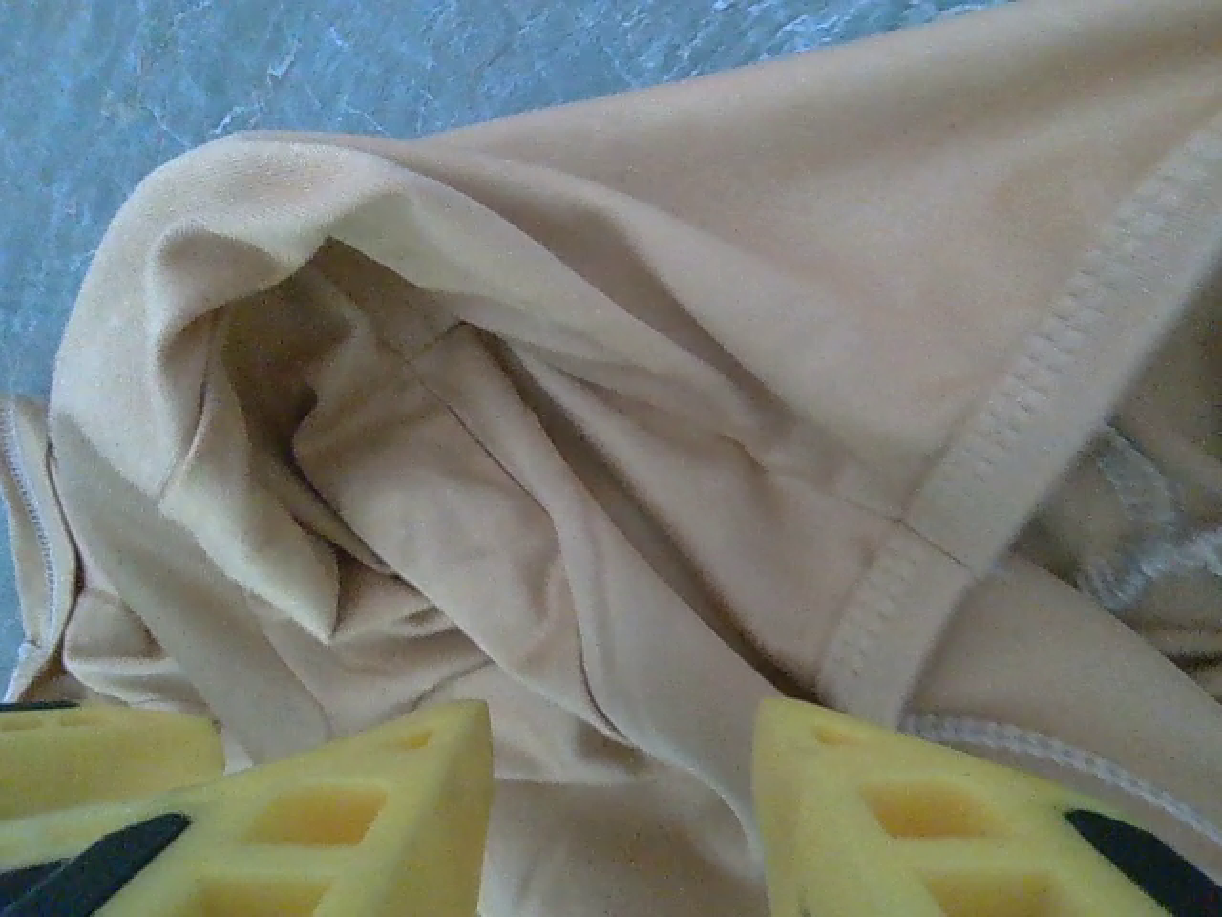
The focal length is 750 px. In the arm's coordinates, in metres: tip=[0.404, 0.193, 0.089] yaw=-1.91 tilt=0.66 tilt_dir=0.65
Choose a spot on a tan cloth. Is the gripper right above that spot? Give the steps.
Tan cloth: pixel (625, 419)
Where the gripper would land: (716, 663)
Offset right in the image ≈ -0.020 m
Offset up in the image ≈ 0.038 m
Image right, in the arm's axes = (cos(yaw), sin(yaw)) = (cos(-1.91), sin(-1.91)) = (-0.333, -0.943)
Image up, in the arm's axes = (-sin(yaw), cos(yaw)) = (0.943, -0.333)
Move = offset right × image right + offset up × image up = -0.020 × (-0.333, -0.943) + 0.038 × (0.943, -0.333) = (0.042, 0.006) m
Goal = tip + move = (0.404, 0.193) + (0.042, 0.006) = (0.446, 0.199) m
Length of the move = √(0.042² + 0.006²) = 0.042 m
Lined up (within 0.02 m)? 0.042 ≥ 0.02, so no
